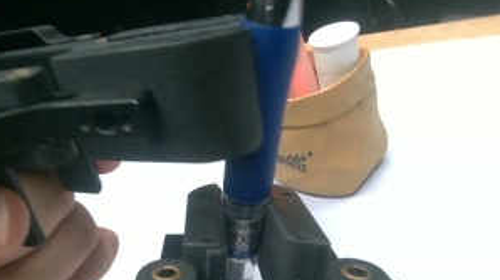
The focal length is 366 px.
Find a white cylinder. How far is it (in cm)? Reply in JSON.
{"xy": [334, 47], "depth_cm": 19.3}
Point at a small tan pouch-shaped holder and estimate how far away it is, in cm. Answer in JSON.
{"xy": [329, 133], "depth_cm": 21.1}
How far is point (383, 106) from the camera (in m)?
0.303
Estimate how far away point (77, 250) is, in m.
0.124
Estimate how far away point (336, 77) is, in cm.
20.7
